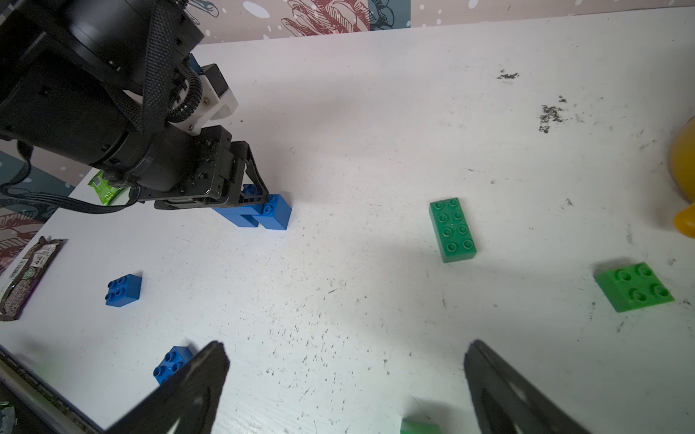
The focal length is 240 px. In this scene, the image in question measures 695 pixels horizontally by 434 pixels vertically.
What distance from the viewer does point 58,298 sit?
379 mm

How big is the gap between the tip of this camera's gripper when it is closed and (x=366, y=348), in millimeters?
175

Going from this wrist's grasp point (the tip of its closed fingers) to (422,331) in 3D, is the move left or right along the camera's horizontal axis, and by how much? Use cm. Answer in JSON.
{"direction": "right", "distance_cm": 7.7}

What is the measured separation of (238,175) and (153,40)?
11.5cm

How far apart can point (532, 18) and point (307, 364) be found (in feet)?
2.084

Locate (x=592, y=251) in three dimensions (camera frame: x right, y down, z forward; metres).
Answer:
(0.246, 0.035, 0.243)

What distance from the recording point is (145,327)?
0.321 metres

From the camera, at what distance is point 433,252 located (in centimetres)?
27.8

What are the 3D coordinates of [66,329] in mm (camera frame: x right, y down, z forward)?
(-401, 154, 350)

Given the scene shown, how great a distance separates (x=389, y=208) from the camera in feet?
1.039

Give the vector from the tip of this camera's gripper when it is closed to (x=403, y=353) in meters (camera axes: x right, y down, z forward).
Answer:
(0.056, 0.078, 0.146)

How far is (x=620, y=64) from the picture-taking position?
0.334 m

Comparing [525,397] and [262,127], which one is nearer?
[525,397]

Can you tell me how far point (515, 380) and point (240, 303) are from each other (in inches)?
11.84

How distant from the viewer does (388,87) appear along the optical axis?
16.65 inches

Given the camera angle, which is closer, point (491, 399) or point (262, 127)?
point (491, 399)

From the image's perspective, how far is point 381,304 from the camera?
0.267 meters

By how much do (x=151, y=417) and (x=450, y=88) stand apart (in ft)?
1.493

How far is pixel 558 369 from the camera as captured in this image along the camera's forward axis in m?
0.209

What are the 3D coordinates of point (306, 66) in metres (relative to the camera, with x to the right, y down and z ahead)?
(-0.081, -0.289, 0.511)

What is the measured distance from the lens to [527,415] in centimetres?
6.4

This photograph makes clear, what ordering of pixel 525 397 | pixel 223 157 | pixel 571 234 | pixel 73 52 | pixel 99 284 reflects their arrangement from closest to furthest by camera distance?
pixel 525 397 < pixel 73 52 < pixel 223 157 < pixel 571 234 < pixel 99 284

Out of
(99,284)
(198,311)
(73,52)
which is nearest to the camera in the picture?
(73,52)

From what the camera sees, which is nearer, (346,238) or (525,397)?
(525,397)

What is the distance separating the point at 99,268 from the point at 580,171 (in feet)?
2.244

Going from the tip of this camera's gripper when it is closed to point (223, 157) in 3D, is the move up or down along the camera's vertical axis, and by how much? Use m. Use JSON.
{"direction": "up", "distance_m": 0.100}

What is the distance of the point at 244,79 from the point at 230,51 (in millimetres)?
150
